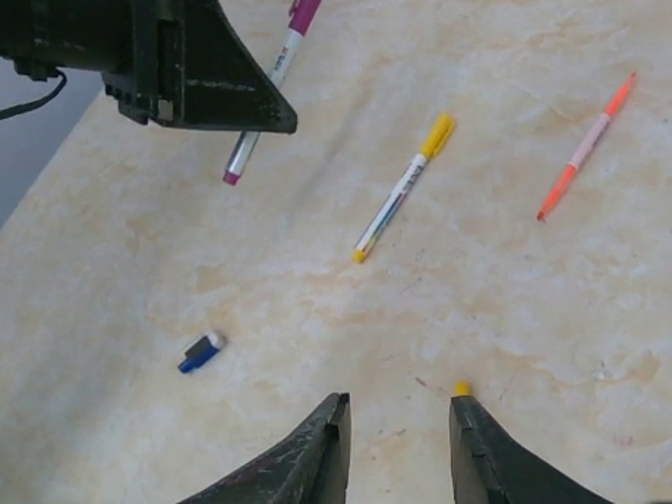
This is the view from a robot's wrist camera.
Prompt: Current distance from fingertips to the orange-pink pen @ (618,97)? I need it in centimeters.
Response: around 36.0 centimetres

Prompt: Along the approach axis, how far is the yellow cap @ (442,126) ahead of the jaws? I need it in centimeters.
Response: around 33.6 centimetres

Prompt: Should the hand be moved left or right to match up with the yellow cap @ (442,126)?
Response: right

